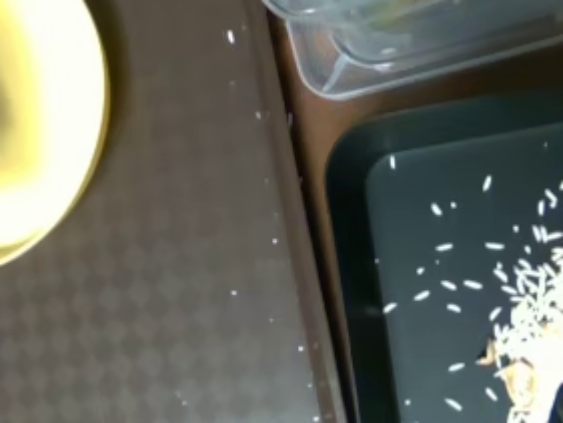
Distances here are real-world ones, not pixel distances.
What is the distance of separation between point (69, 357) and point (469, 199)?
0.711 feet

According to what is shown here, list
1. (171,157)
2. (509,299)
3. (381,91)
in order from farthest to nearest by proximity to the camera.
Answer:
(171,157), (381,91), (509,299)

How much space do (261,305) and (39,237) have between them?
13.0 cm

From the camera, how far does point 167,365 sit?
0.322 m

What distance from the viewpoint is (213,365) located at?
31.5 cm

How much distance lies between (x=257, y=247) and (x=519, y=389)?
12.7 centimetres

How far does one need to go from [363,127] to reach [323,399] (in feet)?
0.404

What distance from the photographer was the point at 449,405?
283mm

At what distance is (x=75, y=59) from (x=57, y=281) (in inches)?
4.80

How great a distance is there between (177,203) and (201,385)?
0.090 meters

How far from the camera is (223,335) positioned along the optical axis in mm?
315

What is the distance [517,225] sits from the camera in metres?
0.280

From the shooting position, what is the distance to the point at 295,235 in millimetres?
306

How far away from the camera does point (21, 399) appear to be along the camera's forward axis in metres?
0.347

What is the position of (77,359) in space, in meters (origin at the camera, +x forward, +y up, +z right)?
(0.337, -0.079, -0.109)

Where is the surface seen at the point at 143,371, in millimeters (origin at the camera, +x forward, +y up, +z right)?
(326, -81, -71)

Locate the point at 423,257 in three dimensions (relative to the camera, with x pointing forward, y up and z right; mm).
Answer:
(290, -20, 61)

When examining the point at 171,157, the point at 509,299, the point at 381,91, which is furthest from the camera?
the point at 171,157

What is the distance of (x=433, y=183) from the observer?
291 millimetres

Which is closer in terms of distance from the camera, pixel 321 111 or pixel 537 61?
pixel 537 61

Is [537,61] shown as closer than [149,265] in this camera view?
Yes

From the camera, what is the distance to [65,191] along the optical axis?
13.52 inches

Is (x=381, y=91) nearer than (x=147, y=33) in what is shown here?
Yes
